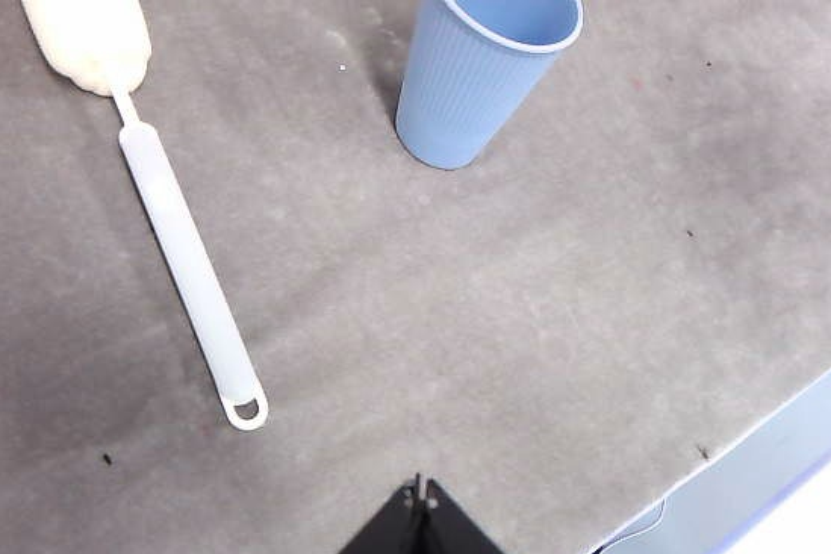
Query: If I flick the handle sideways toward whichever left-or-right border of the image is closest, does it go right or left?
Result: Left
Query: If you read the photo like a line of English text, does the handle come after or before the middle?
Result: Before
